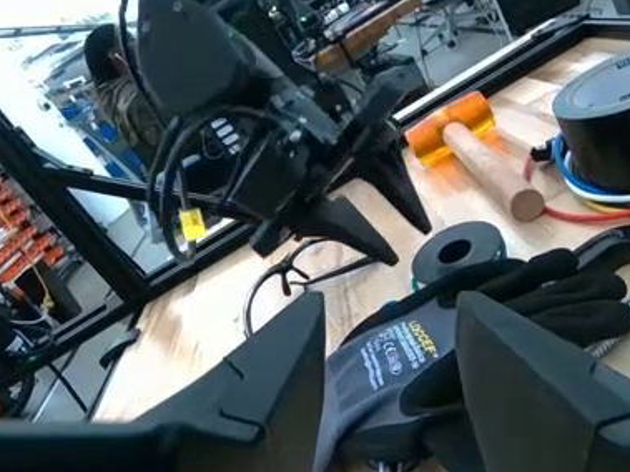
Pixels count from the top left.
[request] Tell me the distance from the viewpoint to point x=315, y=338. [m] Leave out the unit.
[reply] 0.082
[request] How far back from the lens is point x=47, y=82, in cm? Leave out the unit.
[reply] 448.5
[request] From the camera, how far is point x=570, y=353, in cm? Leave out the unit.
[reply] 7.5
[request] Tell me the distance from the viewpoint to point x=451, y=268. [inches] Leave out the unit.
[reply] 14.4
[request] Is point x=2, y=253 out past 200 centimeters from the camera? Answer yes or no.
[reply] yes
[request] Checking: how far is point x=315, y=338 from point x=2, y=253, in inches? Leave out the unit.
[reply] 162.8
